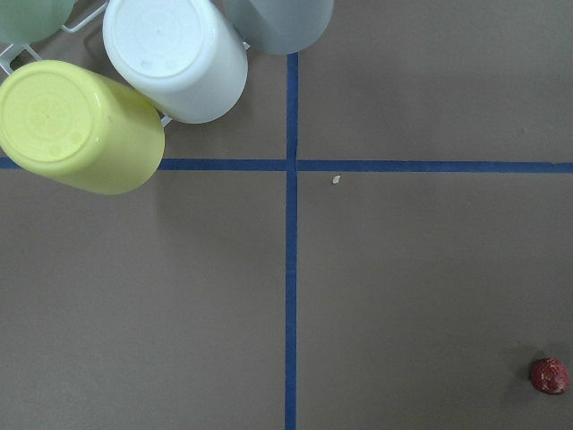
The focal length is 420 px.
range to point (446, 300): 37.0 centimeters
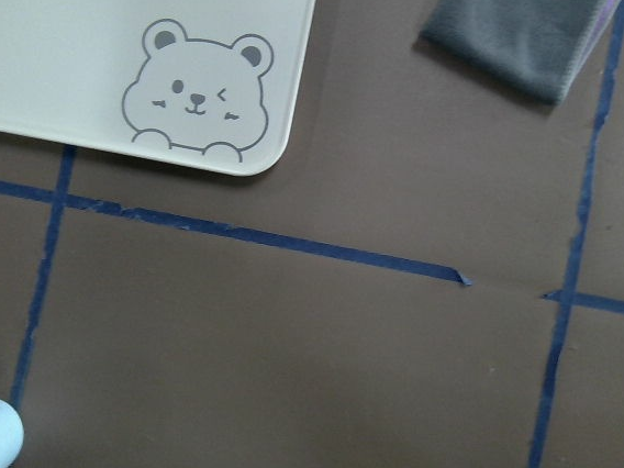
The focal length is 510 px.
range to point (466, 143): 39.2 centimeters
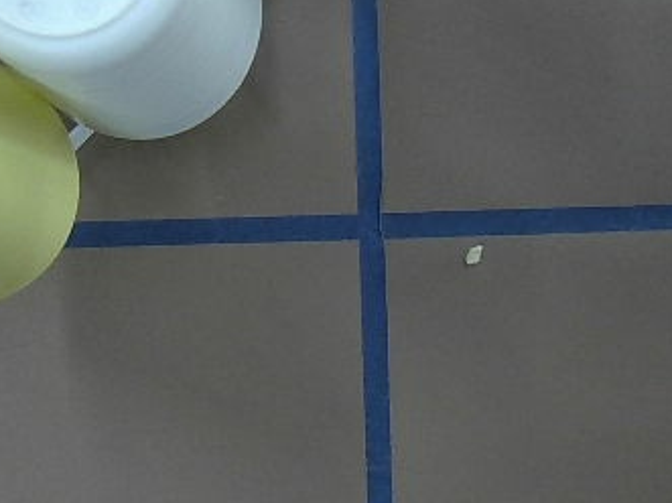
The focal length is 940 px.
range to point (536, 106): 36.6 centimeters
